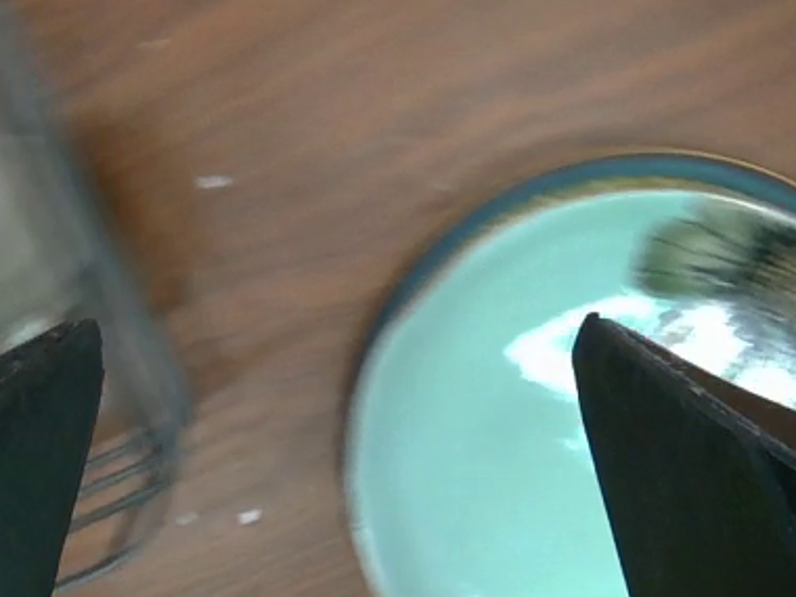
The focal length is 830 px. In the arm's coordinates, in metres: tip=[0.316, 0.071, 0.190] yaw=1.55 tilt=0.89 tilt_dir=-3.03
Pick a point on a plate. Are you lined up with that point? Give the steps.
Plate: at (478, 514)
Going straight down, the gripper lands at: (406, 293)
Error right in the image ~ 0.025 m
Error up in the image ~ -0.078 m
Image right, in the arm's axes = (cos(yaw), sin(yaw)) = (cos(1.55), sin(1.55)) = (0.021, 1.000)
Image up, in the arm's axes = (-sin(yaw), cos(yaw)) = (-1.000, 0.021)
Move = error right * image right + error up * image up = 0.025 * (0.021, 1.000) + (-0.078) * (-1.000, 0.021) = (0.079, 0.023) m
New position = tip + move = (0.316, 0.071) + (0.079, 0.023) = (0.395, 0.094) m
Distance to move = sqrt(0.079**2 + 0.023**2) = 0.082 m
Lined up (within 0.02 m)? 0.082 >= 0.02, so no
